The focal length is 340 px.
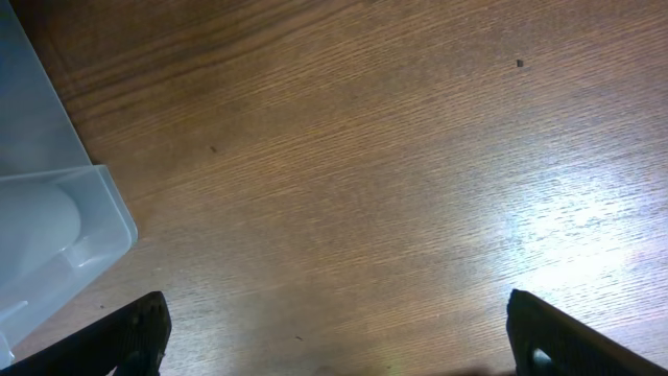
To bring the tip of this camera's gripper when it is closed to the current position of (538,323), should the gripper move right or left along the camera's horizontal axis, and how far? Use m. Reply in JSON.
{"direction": "right", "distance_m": 0.050}

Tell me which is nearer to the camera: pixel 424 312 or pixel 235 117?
pixel 235 117

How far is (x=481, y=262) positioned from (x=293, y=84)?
19.6 cm

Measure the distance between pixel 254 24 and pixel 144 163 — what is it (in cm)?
13.8

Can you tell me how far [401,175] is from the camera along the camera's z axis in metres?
0.250

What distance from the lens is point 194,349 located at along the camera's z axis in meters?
0.311

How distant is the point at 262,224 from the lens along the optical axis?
0.271 metres

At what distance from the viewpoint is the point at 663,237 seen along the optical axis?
9.54 inches

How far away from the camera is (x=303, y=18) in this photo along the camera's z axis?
229mm

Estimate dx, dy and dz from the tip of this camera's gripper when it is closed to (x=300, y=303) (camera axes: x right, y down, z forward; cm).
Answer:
(-2.6, 6.4, 19.2)

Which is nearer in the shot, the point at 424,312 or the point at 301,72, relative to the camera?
the point at 301,72

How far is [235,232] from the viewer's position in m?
0.276

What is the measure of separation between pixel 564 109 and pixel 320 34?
172 mm

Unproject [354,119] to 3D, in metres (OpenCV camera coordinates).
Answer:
(0.017, -0.048, 0.243)

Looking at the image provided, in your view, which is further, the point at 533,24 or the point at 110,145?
the point at 110,145

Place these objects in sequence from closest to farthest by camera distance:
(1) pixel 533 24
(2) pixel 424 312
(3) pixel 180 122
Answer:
1. (1) pixel 533 24
2. (3) pixel 180 122
3. (2) pixel 424 312

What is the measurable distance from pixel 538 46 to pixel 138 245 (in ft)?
1.112

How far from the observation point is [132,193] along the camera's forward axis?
27.6cm

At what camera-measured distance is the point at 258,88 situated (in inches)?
9.60

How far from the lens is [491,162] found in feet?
0.791

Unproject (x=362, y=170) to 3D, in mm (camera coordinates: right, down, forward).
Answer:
(23, -12, 252)

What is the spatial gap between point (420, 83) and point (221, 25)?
0.143 meters

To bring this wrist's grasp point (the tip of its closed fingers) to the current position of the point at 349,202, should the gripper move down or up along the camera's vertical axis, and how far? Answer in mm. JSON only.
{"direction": "up", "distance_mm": 23}

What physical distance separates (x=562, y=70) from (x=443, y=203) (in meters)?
0.117

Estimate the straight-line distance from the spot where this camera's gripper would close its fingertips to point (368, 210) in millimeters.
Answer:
168

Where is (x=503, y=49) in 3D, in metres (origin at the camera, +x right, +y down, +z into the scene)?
(0.114, -0.091, 0.222)

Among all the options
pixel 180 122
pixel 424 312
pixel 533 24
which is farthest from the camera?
pixel 424 312
